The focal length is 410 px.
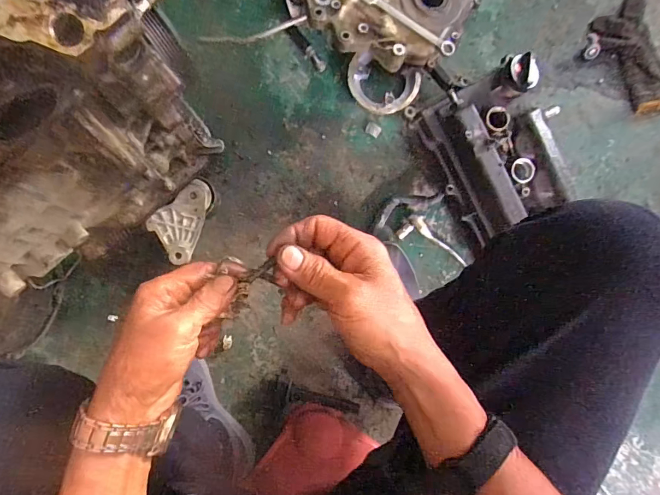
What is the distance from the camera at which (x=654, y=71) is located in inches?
28.74

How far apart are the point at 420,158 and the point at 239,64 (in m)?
0.341

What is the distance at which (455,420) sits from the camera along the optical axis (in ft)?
0.907

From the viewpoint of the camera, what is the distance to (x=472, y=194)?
25.33 inches

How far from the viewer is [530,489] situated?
282mm

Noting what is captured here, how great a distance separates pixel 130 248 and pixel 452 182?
0.524 m

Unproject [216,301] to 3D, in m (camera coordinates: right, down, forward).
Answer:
(-0.080, 0.038, 0.280)

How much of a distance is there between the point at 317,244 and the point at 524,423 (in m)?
0.255

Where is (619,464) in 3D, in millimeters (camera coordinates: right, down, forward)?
(506, 384, 731)

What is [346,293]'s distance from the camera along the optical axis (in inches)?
10.18

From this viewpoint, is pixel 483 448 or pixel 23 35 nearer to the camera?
pixel 23 35

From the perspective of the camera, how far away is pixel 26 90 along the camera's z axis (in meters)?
0.227

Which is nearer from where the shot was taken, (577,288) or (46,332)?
(577,288)

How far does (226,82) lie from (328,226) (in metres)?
0.519

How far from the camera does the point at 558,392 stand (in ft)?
1.123

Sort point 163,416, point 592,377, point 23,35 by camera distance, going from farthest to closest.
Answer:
point 592,377 > point 163,416 > point 23,35

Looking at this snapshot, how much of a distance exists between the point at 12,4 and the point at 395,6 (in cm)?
59.2

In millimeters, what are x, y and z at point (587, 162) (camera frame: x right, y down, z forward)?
(434, -142, 740)

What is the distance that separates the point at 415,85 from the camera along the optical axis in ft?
2.222

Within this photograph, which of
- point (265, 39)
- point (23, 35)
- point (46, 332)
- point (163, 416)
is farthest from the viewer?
point (265, 39)

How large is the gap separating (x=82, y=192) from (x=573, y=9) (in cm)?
82.6

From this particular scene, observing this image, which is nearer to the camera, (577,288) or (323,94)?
(577,288)

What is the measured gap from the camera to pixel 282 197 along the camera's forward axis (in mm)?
693
